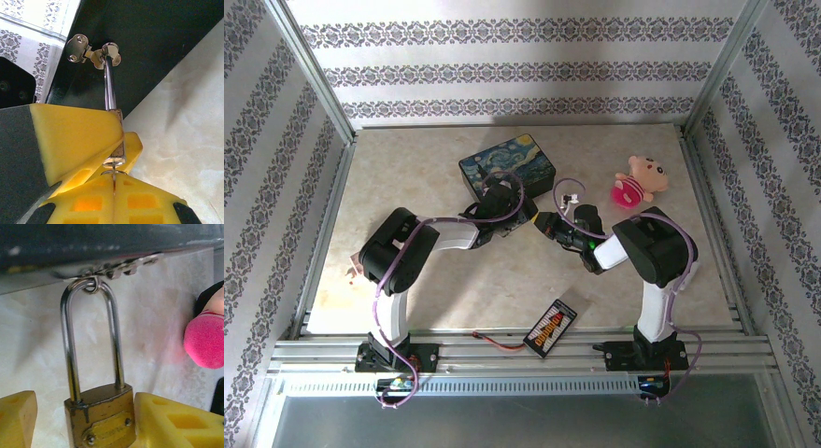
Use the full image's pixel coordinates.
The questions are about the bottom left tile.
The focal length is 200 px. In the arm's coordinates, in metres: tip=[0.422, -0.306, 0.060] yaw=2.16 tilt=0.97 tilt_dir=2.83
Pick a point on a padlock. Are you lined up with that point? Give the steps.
Padlock: pixel (102, 420)
Where the gripper would land if it went straight down: (85, 401)
Error right in the picture ≈ -0.006 m (as if seen from straight overhead; perspective puts the point's pixel right of the landing spot)
Error up in the picture ≈ -0.003 m
Picture right, in the arm's axes = (cos(yaw), sin(yaw)) = (cos(2.16), sin(2.16)) = (-0.556, 0.831)
Picture up, in the arm's axes = (-sin(yaw), cos(yaw)) = (-0.831, -0.556)
Move = error right × picture right + error up × picture up = -0.006 × (-0.556, 0.831) + (-0.003) × (-0.831, -0.556) = (0.006, -0.003) m
Goal = tip + move = (0.422, -0.306) + (0.006, -0.003) = (0.428, -0.309) m
Distance to move = √(0.006² + (-0.003)²) = 0.007 m
Lined up (within 0.02 m)? 0.007 < 0.02, so yes
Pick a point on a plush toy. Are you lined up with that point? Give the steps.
Plush toy: pixel (209, 340)
Where the gripper would land if it went straight down: (85, 401)
Error right in the picture ≈ 0.260 m
Error up in the picture ≈ 0.035 m
Picture right, in the arm's axes = (cos(yaw), sin(yaw)) = (cos(2.16), sin(2.16)) = (-0.556, 0.831)
Picture up, in the arm's axes = (-sin(yaw), cos(yaw)) = (-0.831, -0.556)
Move = error right × picture right + error up × picture up = 0.260 × (-0.556, 0.831) + 0.035 × (-0.831, -0.556) = (-0.174, 0.197) m
Goal = tip + move = (0.422, -0.306) + (-0.174, 0.197) = (0.248, -0.109) m
Distance to move = √((-0.174)² + 0.197²) = 0.263 m
Lined up (within 0.02 m)? 0.263 ≥ 0.02, so no
